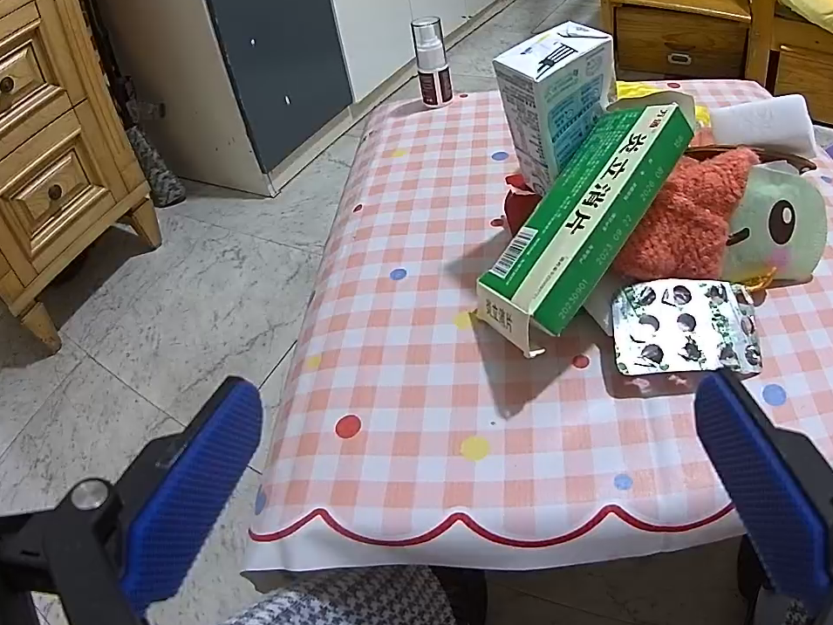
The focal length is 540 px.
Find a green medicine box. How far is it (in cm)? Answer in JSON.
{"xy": [579, 220], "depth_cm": 27.2}
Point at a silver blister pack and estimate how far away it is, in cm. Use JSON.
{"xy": [684, 330], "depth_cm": 27.8}
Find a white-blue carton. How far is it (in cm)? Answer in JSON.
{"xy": [549, 99], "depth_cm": 30.0}
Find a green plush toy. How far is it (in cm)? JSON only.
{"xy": [775, 224], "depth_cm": 30.9}
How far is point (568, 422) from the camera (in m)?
0.268
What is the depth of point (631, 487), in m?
0.233
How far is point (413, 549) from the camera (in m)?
0.227
